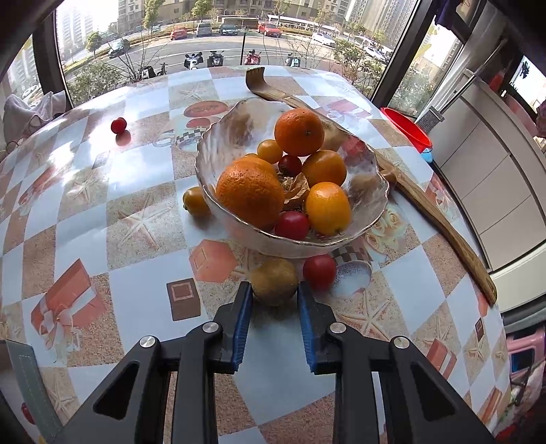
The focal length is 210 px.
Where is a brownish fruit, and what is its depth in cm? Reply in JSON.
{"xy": [275, 282], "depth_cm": 11.1}
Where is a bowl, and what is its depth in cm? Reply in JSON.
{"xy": [377, 178], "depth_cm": 13.7}
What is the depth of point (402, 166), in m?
0.23
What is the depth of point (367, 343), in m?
0.07
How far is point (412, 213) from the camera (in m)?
0.19
